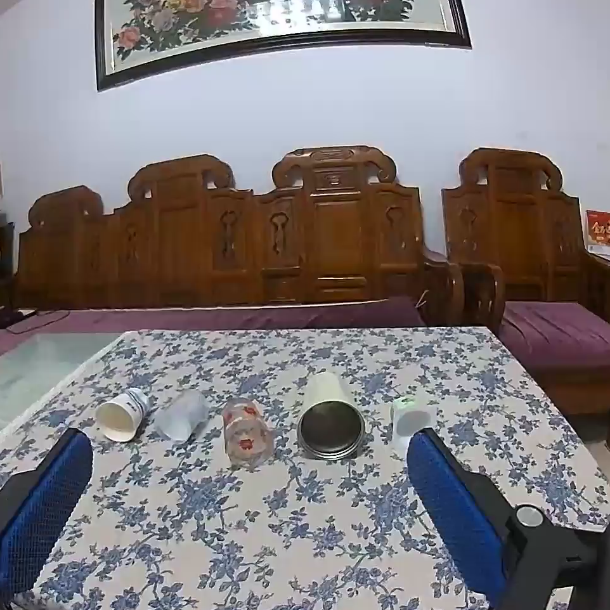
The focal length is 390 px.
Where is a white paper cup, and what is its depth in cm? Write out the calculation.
Pixel: (123, 416)
Edges: (114, 397), (136, 436)
Span in the image = √((136 − 114)² + (436 − 397)²) = 45 px
Actual span ≈ 6.9 cm
Depth = focal length × actual span ÷ span in the image = 390 × 6.9 ÷ 45 = 59.8 cm
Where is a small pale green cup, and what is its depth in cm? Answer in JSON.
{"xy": [411, 415], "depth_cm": 49.5}
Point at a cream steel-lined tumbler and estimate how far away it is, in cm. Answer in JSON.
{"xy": [330, 418], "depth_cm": 50.8}
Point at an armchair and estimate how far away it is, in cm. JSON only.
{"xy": [563, 329], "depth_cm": 97.9}
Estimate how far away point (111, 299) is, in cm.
186.7
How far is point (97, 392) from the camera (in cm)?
75.0
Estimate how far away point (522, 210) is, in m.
1.321
